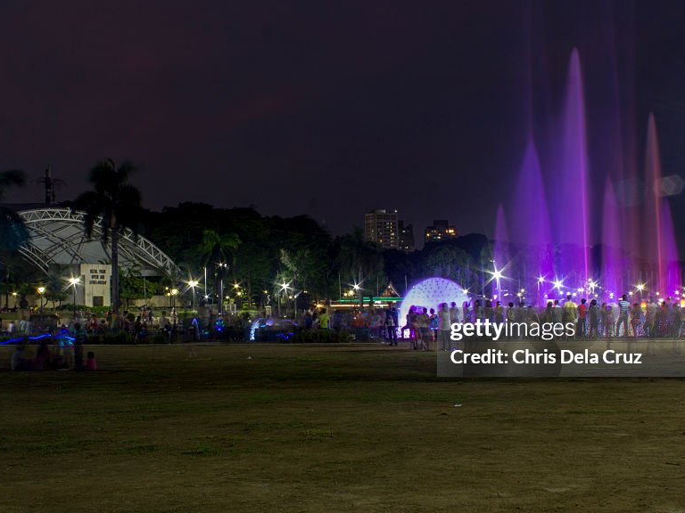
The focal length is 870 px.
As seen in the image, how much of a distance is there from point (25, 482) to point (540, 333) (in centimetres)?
2046

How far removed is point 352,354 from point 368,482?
21490 mm

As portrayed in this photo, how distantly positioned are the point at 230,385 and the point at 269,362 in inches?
296

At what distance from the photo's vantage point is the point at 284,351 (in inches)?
1299

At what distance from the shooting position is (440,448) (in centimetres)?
1059

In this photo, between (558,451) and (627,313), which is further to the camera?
(627,313)

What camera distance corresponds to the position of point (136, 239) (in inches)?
2403

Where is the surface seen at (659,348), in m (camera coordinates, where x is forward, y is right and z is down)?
(28.61, 10.43, 3.04)

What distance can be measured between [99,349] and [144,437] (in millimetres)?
26343

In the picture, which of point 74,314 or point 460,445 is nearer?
point 460,445

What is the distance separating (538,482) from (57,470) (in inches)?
203

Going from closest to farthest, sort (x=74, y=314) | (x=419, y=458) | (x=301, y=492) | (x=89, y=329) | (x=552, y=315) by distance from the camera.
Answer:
1. (x=301, y=492)
2. (x=419, y=458)
3. (x=552, y=315)
4. (x=89, y=329)
5. (x=74, y=314)

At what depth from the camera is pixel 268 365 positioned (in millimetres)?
25248

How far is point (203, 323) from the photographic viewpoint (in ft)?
153

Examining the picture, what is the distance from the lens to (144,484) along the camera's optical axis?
8.78 meters

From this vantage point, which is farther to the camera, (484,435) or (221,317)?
(221,317)

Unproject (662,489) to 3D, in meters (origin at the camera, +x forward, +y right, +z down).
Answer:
(8.17, 3.00, 2.19)

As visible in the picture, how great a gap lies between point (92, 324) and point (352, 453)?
39.3 metres

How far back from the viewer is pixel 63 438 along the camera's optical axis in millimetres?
11883

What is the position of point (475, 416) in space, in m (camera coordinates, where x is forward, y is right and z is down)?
(13.34, 2.04, 2.45)

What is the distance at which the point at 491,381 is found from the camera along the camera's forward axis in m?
19.0

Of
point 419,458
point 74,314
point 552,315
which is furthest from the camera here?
point 74,314

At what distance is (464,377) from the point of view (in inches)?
799
